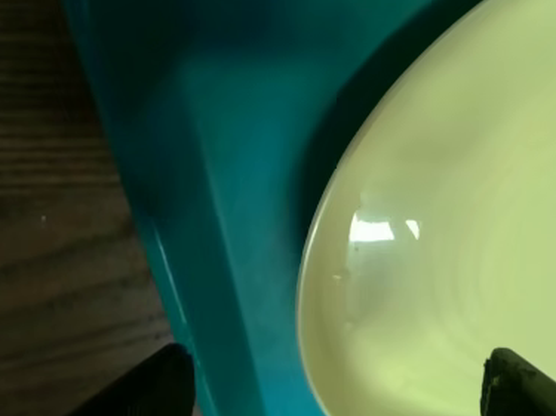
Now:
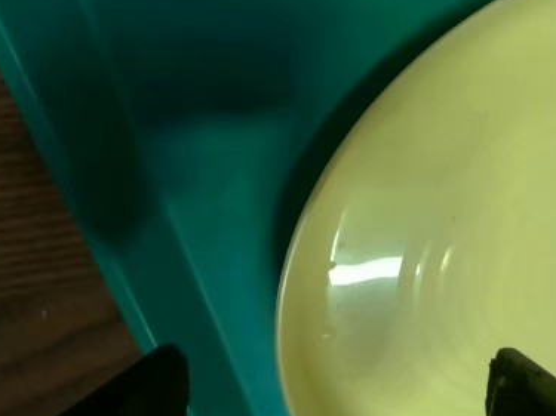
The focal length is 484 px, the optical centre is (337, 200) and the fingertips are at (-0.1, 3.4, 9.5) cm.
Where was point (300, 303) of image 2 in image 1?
[322, 252]
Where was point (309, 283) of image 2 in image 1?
[332, 238]
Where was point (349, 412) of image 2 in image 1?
[349, 355]
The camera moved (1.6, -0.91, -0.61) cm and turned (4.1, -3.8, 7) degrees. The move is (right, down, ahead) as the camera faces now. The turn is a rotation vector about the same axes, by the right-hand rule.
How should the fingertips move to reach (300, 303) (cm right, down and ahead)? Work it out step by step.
In image 1: (322, 252)
Lens distortion: small
Corrected for the turn = (322, 252) rotated by (-4.1, 3.8, -7) degrees = (363, 287)
Parallax in x = 363 - 300 = 63 px
Pixels from centre = 363 - 337 = 26 px
Depth = (focal length * move right - pixels from centre * move ahead) / parallax = (484 * 1.6 - 26 * (-0.61)) / 63 = (774.4 - (-15.86)) / 63 = 790.26 / 63 = 12.5 cm
Right of the camera = (x - centre x) * depth / focal length = (300 - 337) * 12.5 / 484 = -1.0 cm
Down from the camera = (y - centre y) * depth / focal length = (303 - 200) * 12.5 / 484 = 2.7 cm
Offset = (right, down, depth) - fingertips = (-1.0, 2.7, 12.5) - (-0.1, 3.4, 9.5) = (-0.9, -0.7, 3.0) cm
Between the fingers? no
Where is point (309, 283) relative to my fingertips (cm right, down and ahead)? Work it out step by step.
In image 1: (332, 238)
Lens distortion: small
Corrected for the turn = (332, 238) rotated by (-4.1, 3.8, -7) degrees = (371, 271)
Parallax in x = 371 - 309 = 62 px
Pixels from centre = 371 - 337 = 34 px
Depth = (focal length * move right - pixels from centre * move ahead) / parallax = (484 * 1.6 - 34 * (-0.61)) / 62 = (774.4 - (-20.74)) / 62 = 795.14 / 62 = 12.8 cm
Right of the camera = (x - centre x) * depth / focal length = (309 - 337) * 12.8 / 484 = -0.7 cm
Down from the camera = (y - centre y) * depth / focal length = (283 - 200) * 12.8 / 484 = 2.2 cm
Offset = (right, down, depth) - fingertips = (-0.7, 2.2, 12.8) - (-0.1, 3.4, 9.5) = (-0.6, -1.2, 3.3) cm
Between the fingers? no
